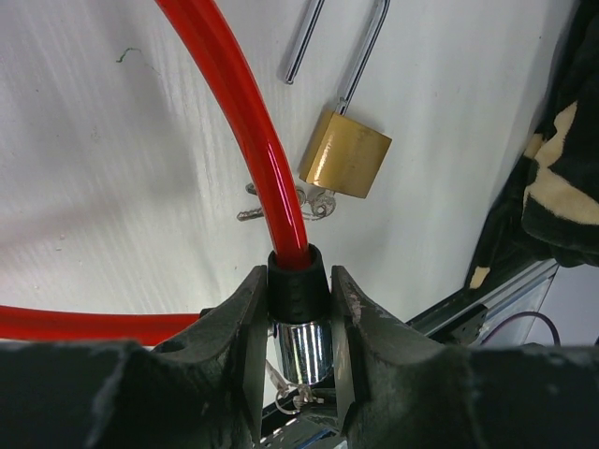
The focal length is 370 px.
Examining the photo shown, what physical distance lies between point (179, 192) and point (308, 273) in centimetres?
10.5

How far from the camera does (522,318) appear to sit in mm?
647

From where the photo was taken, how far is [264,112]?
4.17 inches

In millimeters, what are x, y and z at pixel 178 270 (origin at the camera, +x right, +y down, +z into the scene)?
(-76, 28, 218)

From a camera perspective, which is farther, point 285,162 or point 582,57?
point 582,57

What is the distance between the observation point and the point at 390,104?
24.7cm

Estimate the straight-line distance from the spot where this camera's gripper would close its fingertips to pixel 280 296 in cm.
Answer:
2.5

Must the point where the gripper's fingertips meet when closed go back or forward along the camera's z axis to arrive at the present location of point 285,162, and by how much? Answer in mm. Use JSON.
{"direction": "back", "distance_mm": 35}

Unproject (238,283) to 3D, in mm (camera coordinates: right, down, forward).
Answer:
(-46, 41, 249)

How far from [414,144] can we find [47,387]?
0.915 ft

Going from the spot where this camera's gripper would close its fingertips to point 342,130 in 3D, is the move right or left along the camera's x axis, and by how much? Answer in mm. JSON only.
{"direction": "right", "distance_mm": 24}

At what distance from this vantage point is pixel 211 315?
0.094 metres

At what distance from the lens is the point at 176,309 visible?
0.755 feet

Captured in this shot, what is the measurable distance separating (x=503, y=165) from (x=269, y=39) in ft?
0.944

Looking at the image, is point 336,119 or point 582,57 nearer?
point 336,119

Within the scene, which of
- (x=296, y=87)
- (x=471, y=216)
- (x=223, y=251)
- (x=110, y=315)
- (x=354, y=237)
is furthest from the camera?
(x=471, y=216)

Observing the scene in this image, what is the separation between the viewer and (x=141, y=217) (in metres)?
0.190

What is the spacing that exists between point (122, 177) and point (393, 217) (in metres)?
0.211

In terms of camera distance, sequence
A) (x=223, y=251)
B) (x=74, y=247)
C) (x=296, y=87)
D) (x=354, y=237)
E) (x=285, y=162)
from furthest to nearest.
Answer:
(x=354, y=237) → (x=223, y=251) → (x=296, y=87) → (x=74, y=247) → (x=285, y=162)

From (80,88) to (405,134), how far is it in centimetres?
20.6

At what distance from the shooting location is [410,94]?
0.829ft

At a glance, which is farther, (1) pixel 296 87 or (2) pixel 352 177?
(2) pixel 352 177

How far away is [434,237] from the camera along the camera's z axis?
360 mm

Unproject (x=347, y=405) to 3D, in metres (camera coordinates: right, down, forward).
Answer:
(0.010, 0.041, 0.082)

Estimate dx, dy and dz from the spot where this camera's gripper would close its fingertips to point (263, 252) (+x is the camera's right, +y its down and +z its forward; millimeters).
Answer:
(-26, 0, 98)

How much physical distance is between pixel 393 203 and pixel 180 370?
272 mm

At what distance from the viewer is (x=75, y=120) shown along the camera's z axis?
0.154 metres
